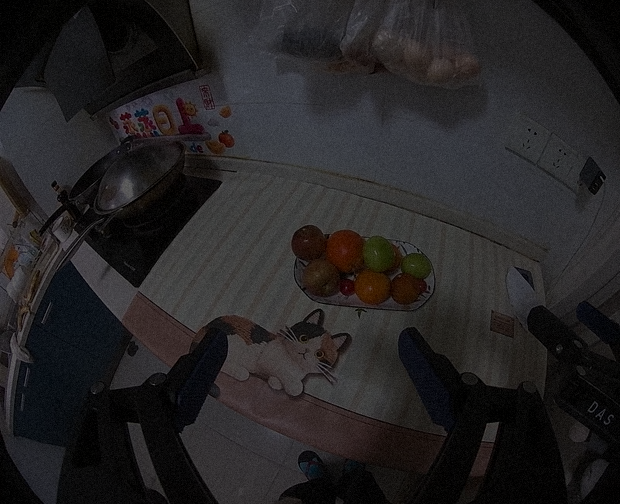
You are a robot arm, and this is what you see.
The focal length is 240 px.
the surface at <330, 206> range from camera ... 0.57 m
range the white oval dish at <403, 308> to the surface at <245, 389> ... 0.31 m
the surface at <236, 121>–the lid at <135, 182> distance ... 0.31 m
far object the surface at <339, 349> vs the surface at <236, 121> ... The surface at <236, 121>
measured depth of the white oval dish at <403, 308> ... 0.40 m
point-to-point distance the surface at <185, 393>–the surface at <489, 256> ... 0.63 m
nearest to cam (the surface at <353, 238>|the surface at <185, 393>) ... The surface at <185, 393>
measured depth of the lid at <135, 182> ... 0.44 m
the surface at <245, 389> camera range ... 0.35 m
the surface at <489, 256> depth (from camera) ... 0.47 m
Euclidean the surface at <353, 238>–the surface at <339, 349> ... 0.20 m
